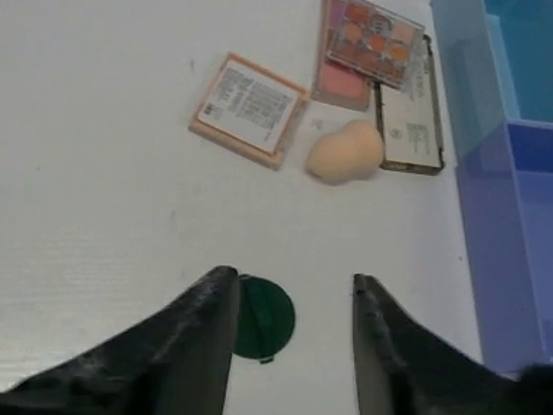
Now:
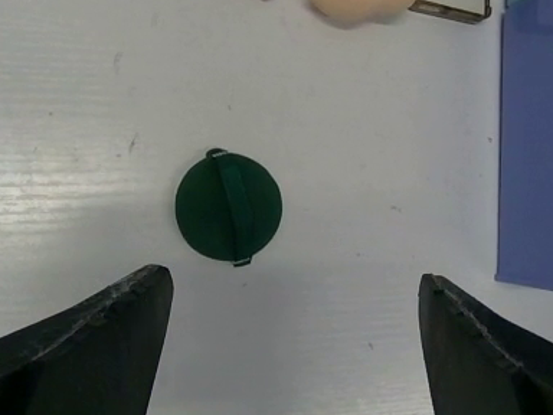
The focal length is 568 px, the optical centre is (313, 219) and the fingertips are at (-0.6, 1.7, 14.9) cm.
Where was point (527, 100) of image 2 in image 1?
[481, 224]
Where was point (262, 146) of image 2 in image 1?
[278, 271]
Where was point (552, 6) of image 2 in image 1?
[486, 157]
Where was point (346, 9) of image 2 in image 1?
[333, 171]
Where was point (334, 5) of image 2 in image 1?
[325, 169]
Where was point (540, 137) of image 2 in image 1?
[493, 250]
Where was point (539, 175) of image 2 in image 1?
[496, 279]
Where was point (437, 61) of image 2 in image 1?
[408, 203]
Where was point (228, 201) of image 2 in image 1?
[253, 310]
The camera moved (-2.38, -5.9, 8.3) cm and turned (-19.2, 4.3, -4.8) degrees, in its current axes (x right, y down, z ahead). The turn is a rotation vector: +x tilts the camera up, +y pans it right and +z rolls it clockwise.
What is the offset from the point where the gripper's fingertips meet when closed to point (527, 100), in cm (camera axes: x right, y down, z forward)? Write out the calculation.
Match in image 1: (481, 224)
Lens distortion: small
With the camera's turn undone = (481, 224) rotated by (19.2, -4.3, 4.8) degrees = (450, 42)
Disparity in x = 450 − 527 = -77 px
Pixels from centre = 450 − 313 = 137 px
Depth = (focal length × move right − pixels from centre × move ahead) / disparity = (568 × (-2.38) − 137 × 8.3) / (-77) = (-1351.84 − 1137.1) / (-77) = -2488.94 / (-77) = 32.3 cm
Right of the camera ≈ 12.3 cm
Down from the camera ≈ -6.9 cm
From the fingertips = (right, down, depth) − fingertips = (12.3, -6.9, 32.3) − (-0.6, 1.7, 14.9) = (12.9, -8.6, 17.4) cm
Between the fingers? no
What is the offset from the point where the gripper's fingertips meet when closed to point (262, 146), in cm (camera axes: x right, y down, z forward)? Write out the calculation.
Match in image 1: (278, 271)
Lens distortion: small
With the camera's turn undone = (278, 271) rotated by (19.2, -4.3, 4.8) degrees = (237, 72)
Disparity in y = 72 − 146 = -74 px
Pixels from centre = 72 − 219 = -147 px
Depth = (focal length × move down − pixels from centre × move ahead) / disparity = (568 × (-5.9) − (-147) × 8.3) / (-74) = (-3351.2 − (-1220.1)) / (-74) = -2131.1 / (-74) = 28.8 cm
Right of the camera = (x − centre x) × depth / focal length = (262 − 313) × 28.8 / 568 = -2.6 cm
Down from the camera = (y − centre y) × depth / focal length = (146 − 219) × 28.8 / 568 = -3.7 cm
From the fingertips = (right, down, depth) − fingertips = (-2.6, -3.7, 28.8) − (-0.6, 1.7, 14.9) = (-2.0, -5.4, 13.9) cm
Between the fingers? no
